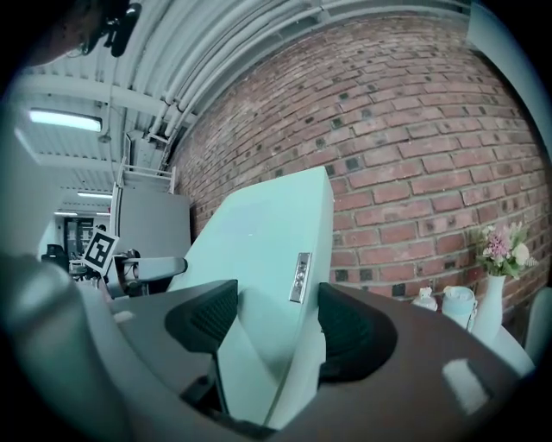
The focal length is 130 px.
A string stretched from pixel (363,232) to pixel (394,204) would measure 12.3 centimeters.
A string stretched from pixel (228,307) to pixel (373,167) would measure 46.2 centimeters.
A string stretched from pixel (364,179) to pixel (338,260) would measure 26.0 centimeters.
Pixel (228,307) lies at roughly 7.5 centimeters from the camera.
